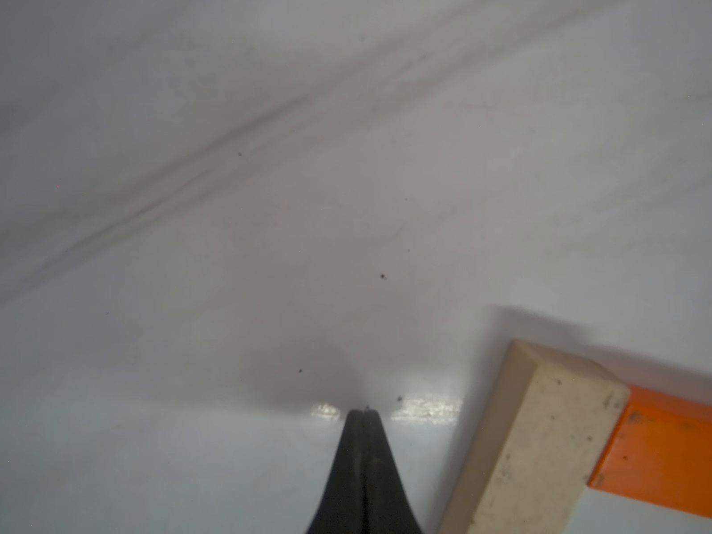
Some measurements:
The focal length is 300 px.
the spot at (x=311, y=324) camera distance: 96 millimeters.
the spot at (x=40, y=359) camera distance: 102 millimeters.
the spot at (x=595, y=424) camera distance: 85 millimeters.
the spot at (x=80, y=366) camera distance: 102 millimeters.
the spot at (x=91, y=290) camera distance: 96 millimeters.
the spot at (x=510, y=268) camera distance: 88 millimeters.
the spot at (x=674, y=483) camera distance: 89 millimeters.
